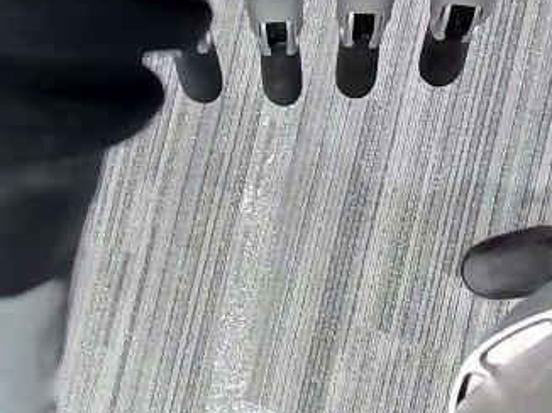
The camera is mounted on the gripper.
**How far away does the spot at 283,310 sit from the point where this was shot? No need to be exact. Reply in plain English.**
Seen from the camera, the spot at 283,310 lies at a depth of 62 cm.

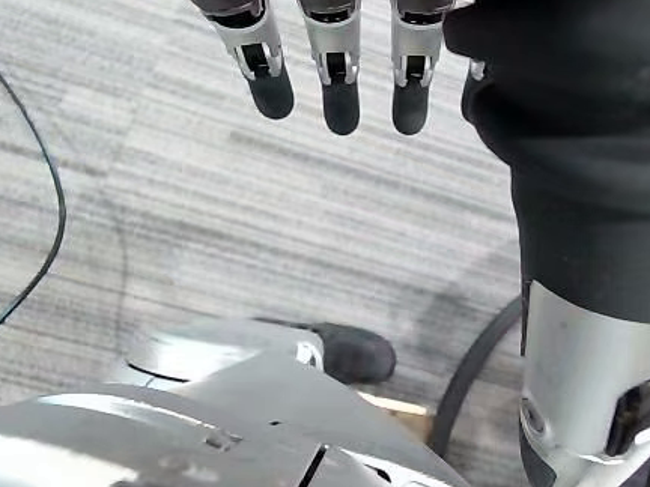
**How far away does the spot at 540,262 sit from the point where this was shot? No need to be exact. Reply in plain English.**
Seen from the camera, the spot at 540,262 lies at a depth of 7 cm.

